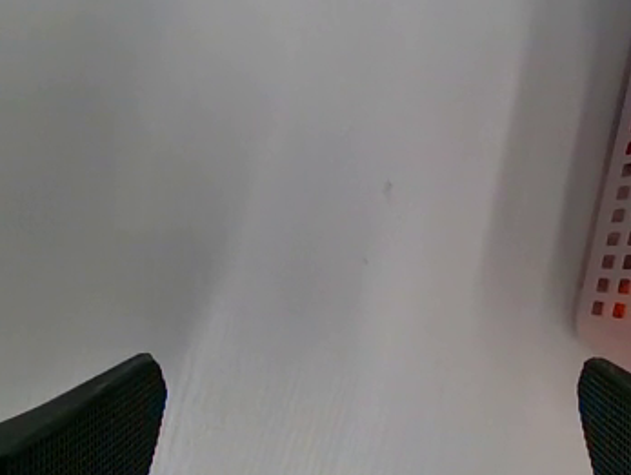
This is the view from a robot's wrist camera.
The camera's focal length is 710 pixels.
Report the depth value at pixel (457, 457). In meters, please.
0.290 meters

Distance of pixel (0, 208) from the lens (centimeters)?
20.9 centimeters

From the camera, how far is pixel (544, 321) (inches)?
12.2 inches

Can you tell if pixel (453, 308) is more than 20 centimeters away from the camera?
Yes

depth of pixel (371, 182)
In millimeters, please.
266 millimeters

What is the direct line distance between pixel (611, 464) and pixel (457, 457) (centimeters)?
17.5 centimeters

